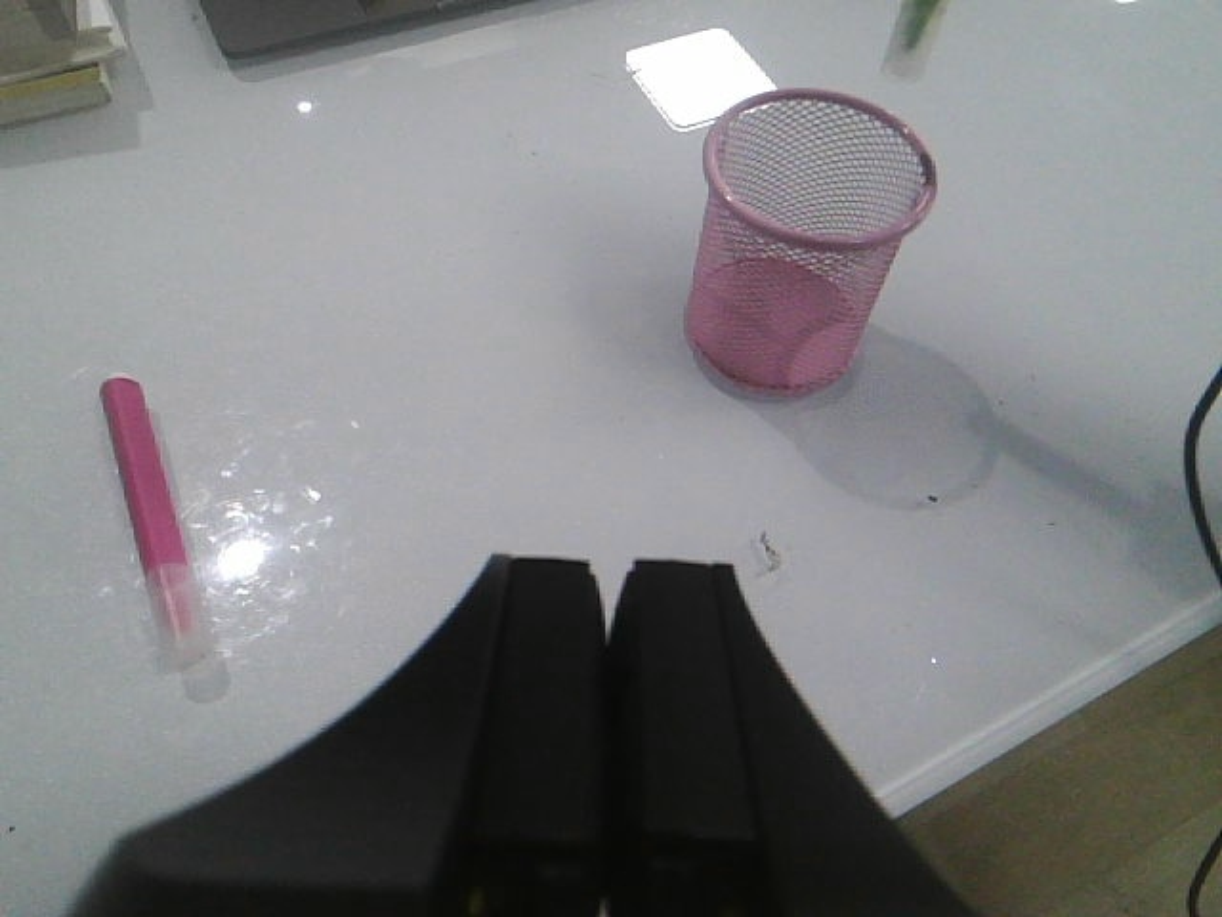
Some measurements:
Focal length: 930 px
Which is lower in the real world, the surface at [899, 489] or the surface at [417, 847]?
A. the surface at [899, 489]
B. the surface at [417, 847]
A
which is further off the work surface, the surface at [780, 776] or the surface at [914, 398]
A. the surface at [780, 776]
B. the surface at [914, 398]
A
